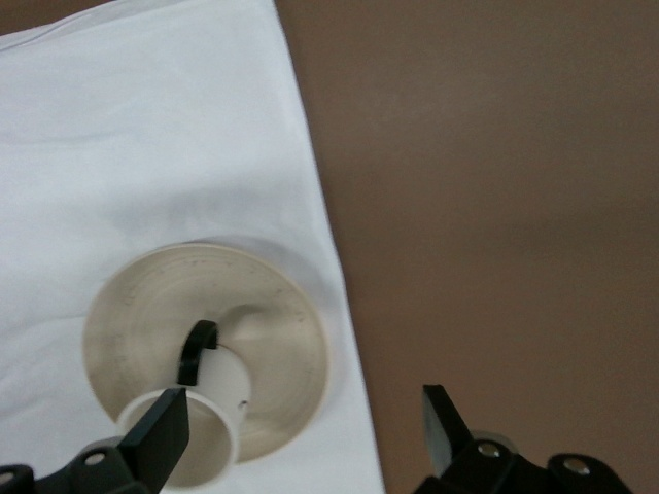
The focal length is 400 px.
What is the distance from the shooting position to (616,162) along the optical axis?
0.352 meters

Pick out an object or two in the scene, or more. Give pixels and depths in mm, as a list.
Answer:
- mug [197,433]: 392 mm
- gray plate [279,310]: 380 mm

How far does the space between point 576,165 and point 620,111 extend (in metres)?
0.055

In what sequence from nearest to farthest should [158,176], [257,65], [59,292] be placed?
[257,65] → [158,176] → [59,292]

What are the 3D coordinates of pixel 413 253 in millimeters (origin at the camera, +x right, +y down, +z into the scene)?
(76, 5, 374)

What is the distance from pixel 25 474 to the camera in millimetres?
97

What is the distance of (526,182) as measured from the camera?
1.171 ft

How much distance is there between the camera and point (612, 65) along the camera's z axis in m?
0.333

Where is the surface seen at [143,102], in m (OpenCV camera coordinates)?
(-0.162, -0.126, 0.340)

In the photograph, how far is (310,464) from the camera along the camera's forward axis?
0.426 meters

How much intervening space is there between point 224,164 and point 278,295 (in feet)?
0.425

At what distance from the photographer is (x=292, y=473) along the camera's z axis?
0.429 m

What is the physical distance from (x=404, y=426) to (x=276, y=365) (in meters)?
0.152

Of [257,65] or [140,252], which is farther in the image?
[140,252]

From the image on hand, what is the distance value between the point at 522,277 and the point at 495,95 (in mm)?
169

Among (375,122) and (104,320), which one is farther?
(104,320)

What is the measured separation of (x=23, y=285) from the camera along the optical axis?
1.246ft

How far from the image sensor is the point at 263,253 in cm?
37.2
